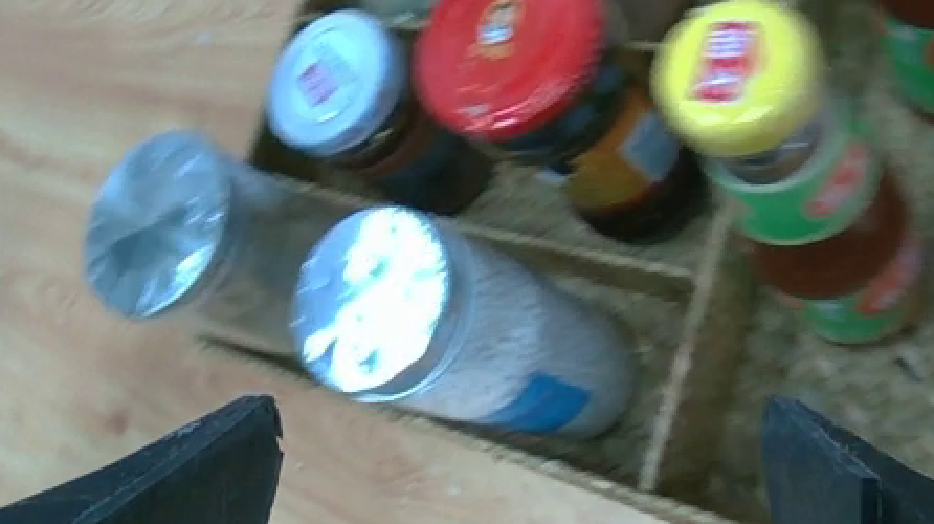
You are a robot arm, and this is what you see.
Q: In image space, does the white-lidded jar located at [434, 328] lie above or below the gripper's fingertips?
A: above
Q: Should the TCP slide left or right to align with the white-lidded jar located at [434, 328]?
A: left
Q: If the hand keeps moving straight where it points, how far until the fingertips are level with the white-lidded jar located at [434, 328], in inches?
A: 3.1 inches
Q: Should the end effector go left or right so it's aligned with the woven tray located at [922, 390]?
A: right
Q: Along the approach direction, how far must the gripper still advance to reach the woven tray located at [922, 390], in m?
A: 0.109 metres
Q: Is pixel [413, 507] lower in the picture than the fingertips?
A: yes
